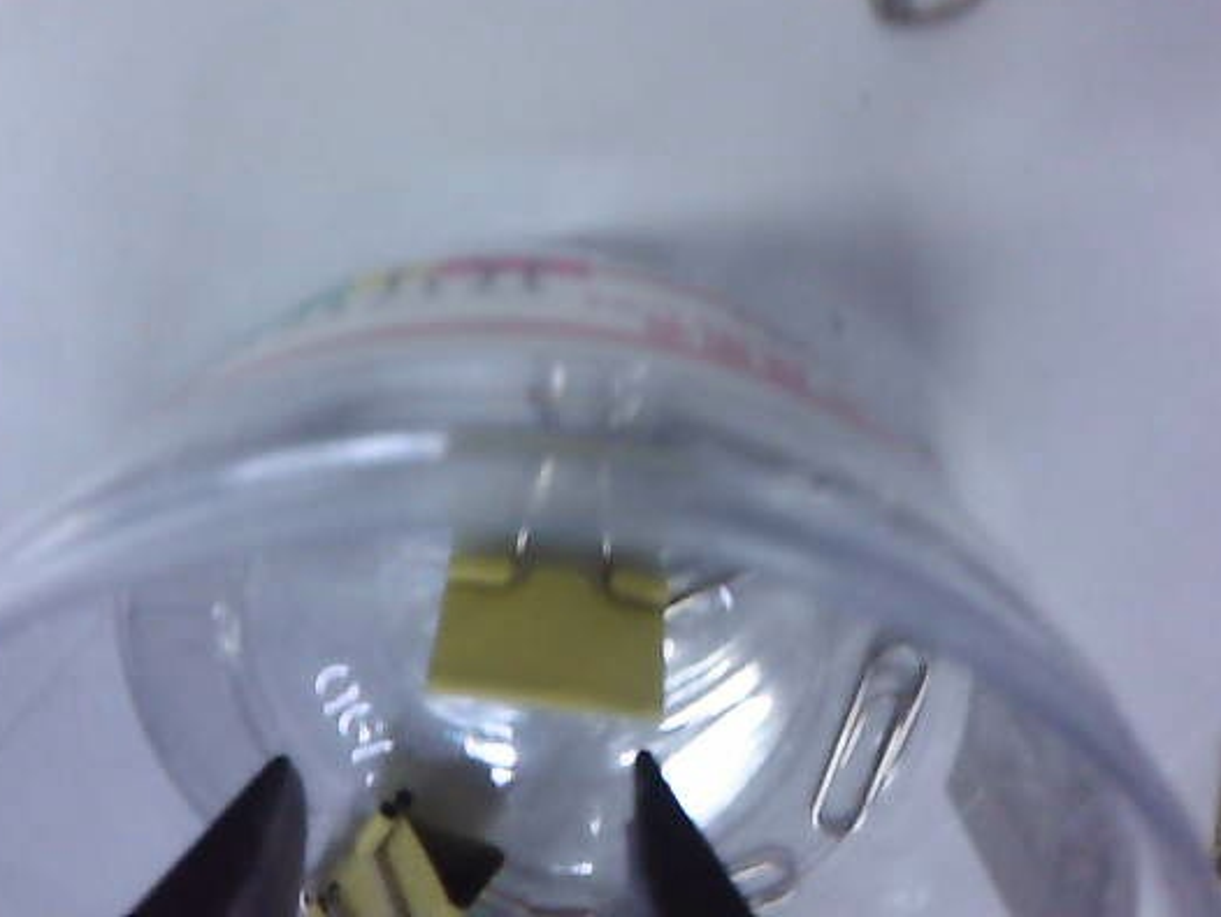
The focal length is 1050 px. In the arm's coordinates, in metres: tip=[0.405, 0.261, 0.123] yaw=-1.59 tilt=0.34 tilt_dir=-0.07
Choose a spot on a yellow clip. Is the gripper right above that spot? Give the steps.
Yellow clip: pixel (562, 637)
Where the gripper would land: (488, 674)
Gap right in the image ~ 0.008 m
Gap up in the image ~ 0.003 m
Image right, in the arm's axes = (cos(yaw), sin(yaw)) = (cos(-1.59), sin(-1.59)) = (-0.019, -1.000)
Image up, in the arm's axes = (-sin(yaw), cos(yaw)) = (1.000, -0.019)
Move = gap right * image right + gap up * image up = 0.008 * (-0.019, -1.000) + 0.003 * (1.000, -0.019) = (0.003, -0.008) m
Target = tip + move = (0.405, 0.261) + (0.003, -0.008) = (0.408, 0.253) m
Distance to move = sqrt(0.003**2 + (-0.008)**2) = 0.009 m
Lined up (within 0.02 m)? 0.009 < 0.02, so yes
